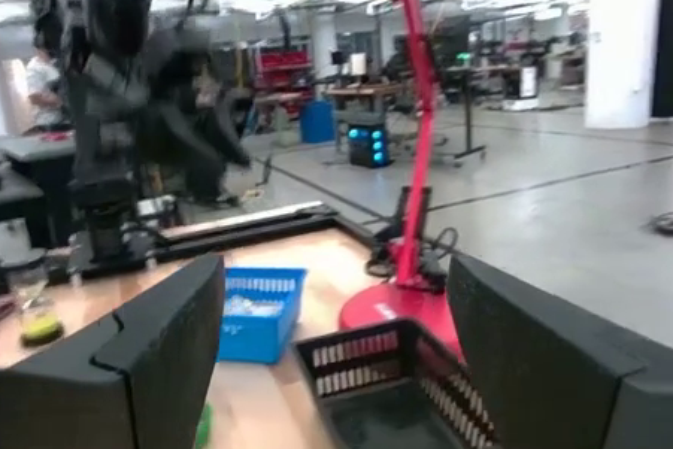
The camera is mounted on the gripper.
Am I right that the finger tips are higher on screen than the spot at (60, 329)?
yes
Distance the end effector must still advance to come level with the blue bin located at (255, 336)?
around 28.3 centimeters
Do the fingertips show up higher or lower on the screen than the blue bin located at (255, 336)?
higher
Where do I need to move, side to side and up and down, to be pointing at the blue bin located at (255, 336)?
4.5 centimeters to the left / 23.0 centimeters down
